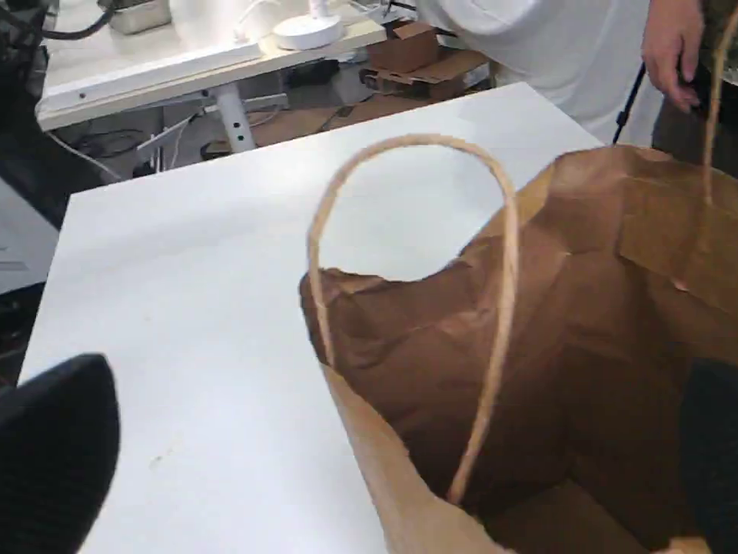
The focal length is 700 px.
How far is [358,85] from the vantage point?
305.5cm

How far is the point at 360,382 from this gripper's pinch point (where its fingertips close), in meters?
0.23

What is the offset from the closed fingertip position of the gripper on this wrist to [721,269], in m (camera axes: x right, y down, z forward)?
(0.158, -0.026, 0.197)

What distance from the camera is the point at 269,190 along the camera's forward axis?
94.4 cm

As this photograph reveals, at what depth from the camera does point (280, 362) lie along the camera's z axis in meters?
0.66

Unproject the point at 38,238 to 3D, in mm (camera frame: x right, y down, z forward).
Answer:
(-923, -111, 2015)

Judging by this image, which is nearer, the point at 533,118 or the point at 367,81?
the point at 533,118

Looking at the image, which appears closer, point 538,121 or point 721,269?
point 721,269

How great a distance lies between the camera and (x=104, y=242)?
90.1cm

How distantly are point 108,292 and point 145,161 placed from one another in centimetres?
227.9

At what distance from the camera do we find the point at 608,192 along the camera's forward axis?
0.35 metres

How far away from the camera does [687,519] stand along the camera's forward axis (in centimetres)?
40.7

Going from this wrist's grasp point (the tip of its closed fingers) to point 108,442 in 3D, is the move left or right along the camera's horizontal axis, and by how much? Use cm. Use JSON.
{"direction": "left", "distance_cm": 4.8}

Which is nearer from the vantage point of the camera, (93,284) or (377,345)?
(377,345)

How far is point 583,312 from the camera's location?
0.39 m

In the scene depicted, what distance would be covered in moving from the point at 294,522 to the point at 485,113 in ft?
2.29

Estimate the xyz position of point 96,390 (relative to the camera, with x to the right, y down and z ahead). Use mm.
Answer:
(-43, 18, 115)

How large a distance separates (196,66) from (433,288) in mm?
1237

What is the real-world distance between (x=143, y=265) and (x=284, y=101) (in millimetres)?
2314

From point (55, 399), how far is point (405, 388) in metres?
0.27

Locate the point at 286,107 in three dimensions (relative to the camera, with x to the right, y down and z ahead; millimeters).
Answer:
(-353, -724, 2977)

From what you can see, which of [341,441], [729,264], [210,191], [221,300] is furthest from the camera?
[210,191]

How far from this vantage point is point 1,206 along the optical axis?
1933mm

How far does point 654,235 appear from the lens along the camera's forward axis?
0.35m

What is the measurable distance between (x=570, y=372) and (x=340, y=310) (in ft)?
0.55

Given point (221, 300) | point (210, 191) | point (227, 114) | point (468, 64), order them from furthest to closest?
1. point (468, 64)
2. point (227, 114)
3. point (210, 191)
4. point (221, 300)

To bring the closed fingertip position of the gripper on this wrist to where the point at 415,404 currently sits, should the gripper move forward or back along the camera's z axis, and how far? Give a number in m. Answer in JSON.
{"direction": "forward", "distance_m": 0.246}
